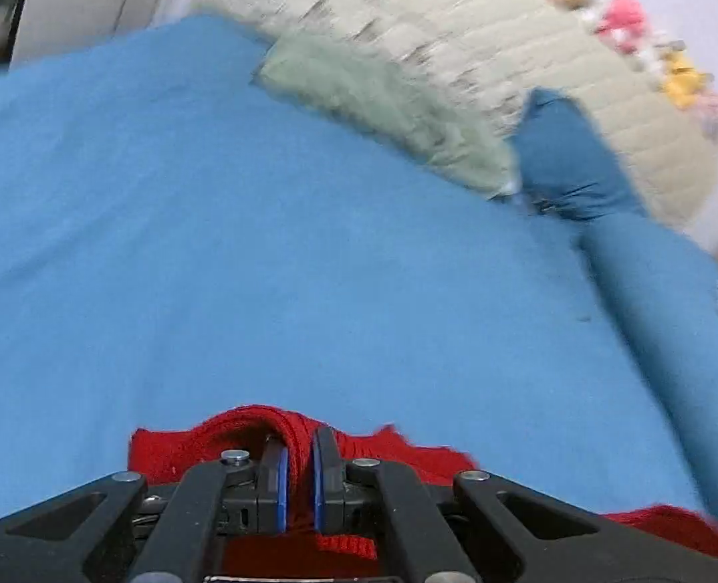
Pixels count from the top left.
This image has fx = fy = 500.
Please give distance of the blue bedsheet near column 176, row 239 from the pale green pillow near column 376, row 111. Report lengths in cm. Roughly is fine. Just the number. 69
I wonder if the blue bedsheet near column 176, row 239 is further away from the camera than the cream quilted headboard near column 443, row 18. No
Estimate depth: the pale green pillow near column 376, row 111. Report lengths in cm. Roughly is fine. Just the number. 100
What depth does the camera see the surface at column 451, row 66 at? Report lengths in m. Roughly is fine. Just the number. 1.29
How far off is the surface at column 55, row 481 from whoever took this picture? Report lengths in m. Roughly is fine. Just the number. 0.22
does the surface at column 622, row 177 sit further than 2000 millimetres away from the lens No
